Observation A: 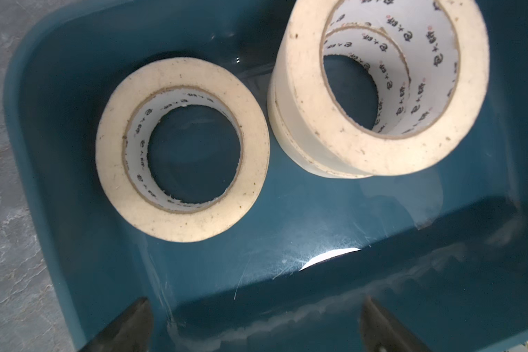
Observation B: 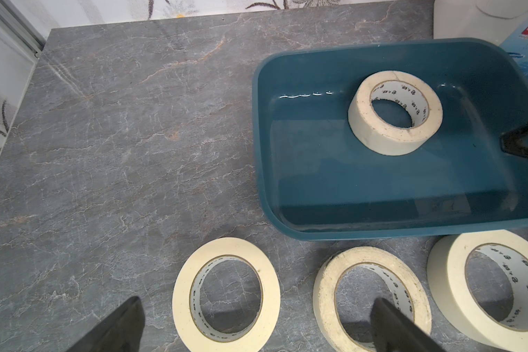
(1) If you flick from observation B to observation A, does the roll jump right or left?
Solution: Left
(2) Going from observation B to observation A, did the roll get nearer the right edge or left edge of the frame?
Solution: Left edge
